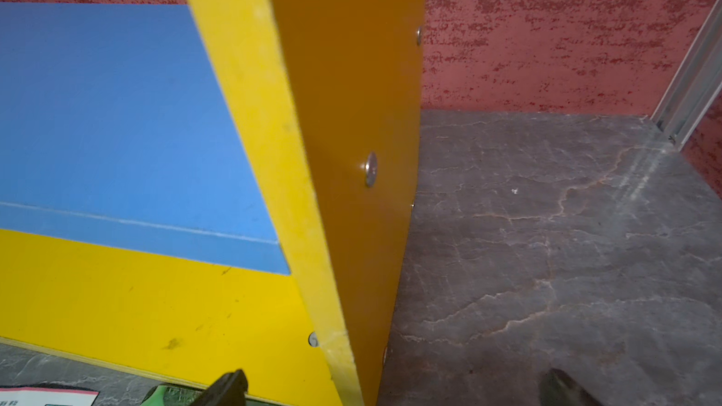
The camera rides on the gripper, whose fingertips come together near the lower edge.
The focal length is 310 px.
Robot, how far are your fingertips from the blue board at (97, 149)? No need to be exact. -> around 117 millimeters
